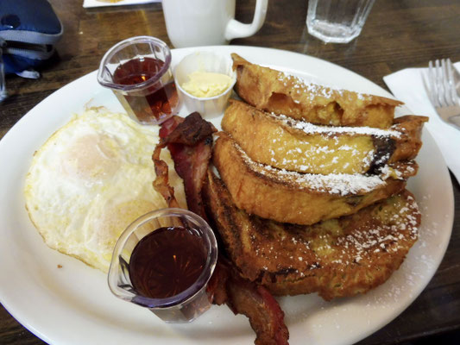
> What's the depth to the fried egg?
Maybe 23.2 centimeters.
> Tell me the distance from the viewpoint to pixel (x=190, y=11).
It's roughly 27.8 centimeters from the lens.
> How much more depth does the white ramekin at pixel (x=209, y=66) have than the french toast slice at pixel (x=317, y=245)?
It's 8.1 centimeters farther away.
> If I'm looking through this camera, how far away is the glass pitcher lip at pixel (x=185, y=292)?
About 16.9 centimeters from the camera.
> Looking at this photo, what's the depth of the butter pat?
25.7 centimeters from the camera.
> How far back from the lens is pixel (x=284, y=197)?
I'd estimate 18.4 centimeters.
